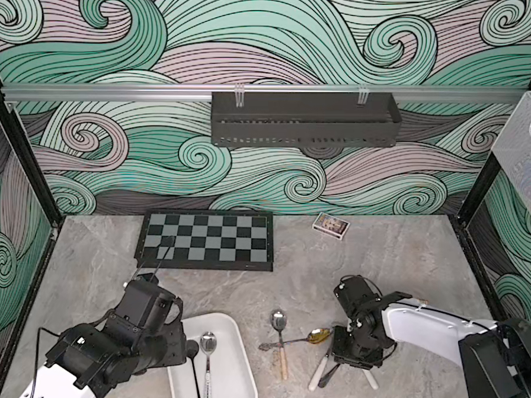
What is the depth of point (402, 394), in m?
0.91
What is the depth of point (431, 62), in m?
0.94
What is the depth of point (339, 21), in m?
0.87
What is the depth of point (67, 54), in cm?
91.8
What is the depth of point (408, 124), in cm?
106.7
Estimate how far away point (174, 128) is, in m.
1.07
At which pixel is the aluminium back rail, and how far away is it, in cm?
(266, 89), 95.4 cm
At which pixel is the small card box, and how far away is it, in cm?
(336, 227), 119.9 cm
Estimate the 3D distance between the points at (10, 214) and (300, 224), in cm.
75.2
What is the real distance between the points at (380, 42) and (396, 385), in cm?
72.7
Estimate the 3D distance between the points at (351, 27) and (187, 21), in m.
0.34
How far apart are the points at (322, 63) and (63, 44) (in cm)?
54.9
